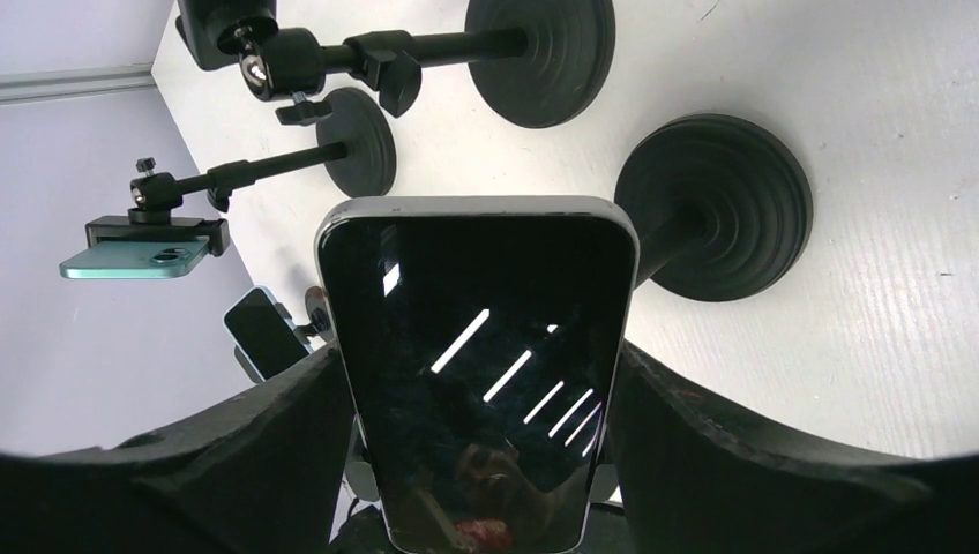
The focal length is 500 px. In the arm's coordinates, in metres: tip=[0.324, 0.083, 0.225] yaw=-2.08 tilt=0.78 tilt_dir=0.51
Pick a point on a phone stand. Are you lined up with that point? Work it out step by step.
Phone stand: at (711, 191)
Going straight down, the gripper lands at: (485, 340)
Error right in the picture ≈ 0.001 m
Error up in the picture ≈ -0.003 m
Picture right, in the arm's axes = (cos(yaw), sin(yaw)) = (cos(-2.08), sin(-2.08)) = (-0.487, -0.873)
Picture up, in the arm's axes = (-sin(yaw), cos(yaw)) = (0.873, -0.487)
Move = error right × picture right + error up × picture up = 0.001 × (-0.487, -0.873) + (-0.003) × (0.873, -0.487) = (-0.003, 0.001) m
Goal = tip + move = (0.324, 0.083) + (-0.003, 0.001) = (0.321, 0.084) m
Distance to move = √((-0.003)² + 0.001²) = 0.003 m
Lined up (within 0.02 m)? 0.003 < 0.02, so yes
